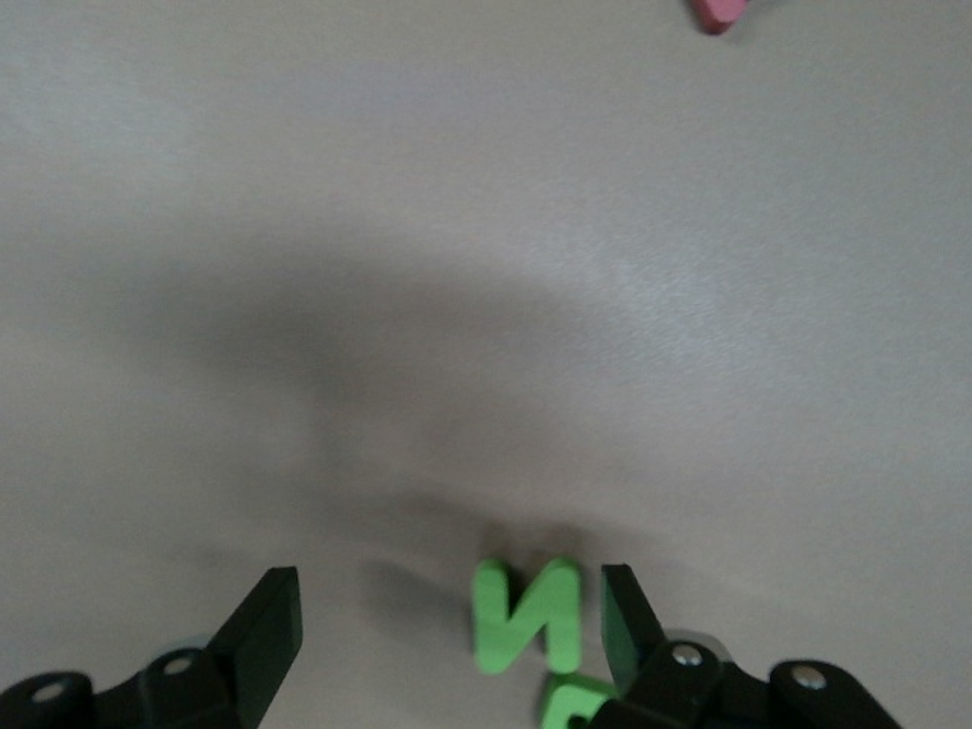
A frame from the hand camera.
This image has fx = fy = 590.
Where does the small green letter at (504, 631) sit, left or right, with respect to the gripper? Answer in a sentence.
To grasp the small green letter at (504, 631), the jaws have to slide right.

